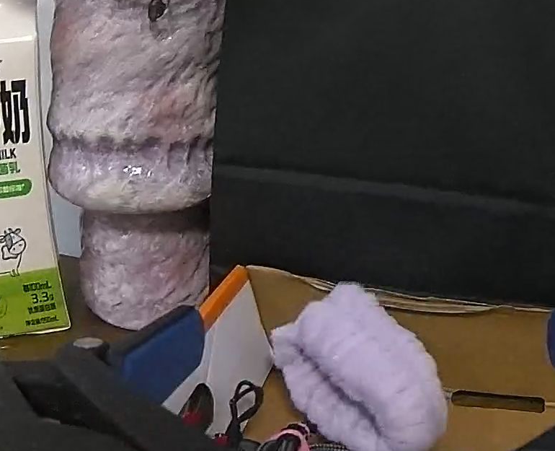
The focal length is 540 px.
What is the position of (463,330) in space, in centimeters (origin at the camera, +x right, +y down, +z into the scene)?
(10.3, 6.1, 28.6)

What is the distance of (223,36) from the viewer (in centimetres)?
28.5

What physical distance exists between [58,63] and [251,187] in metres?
0.14

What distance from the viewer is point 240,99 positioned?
0.966 feet

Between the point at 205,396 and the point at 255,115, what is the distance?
0.15 metres

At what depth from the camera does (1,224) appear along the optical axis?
314 mm

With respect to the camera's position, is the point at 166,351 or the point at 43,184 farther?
the point at 43,184

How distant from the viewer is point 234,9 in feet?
0.91

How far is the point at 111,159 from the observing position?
0.31 metres

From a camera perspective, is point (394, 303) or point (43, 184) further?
point (43, 184)

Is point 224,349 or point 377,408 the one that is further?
point 224,349

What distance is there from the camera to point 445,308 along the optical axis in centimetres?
28.4

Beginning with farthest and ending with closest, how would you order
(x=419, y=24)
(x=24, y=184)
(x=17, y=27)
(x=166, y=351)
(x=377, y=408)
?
1. (x=24, y=184)
2. (x=17, y=27)
3. (x=419, y=24)
4. (x=377, y=408)
5. (x=166, y=351)

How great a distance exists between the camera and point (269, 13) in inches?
10.81

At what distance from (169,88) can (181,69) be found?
0.042ft

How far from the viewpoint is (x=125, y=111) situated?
0.29 meters

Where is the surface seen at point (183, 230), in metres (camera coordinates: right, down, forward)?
(-0.063, 0.004, 0.355)

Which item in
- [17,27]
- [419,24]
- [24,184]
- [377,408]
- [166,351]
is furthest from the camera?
[24,184]

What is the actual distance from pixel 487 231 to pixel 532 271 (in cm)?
3.7

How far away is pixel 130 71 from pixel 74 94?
40mm

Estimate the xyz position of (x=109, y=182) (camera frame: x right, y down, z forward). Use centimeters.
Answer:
(-10.1, -2.4, 31.0)

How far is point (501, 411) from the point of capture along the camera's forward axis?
0.940 feet

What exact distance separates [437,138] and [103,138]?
0.19 m
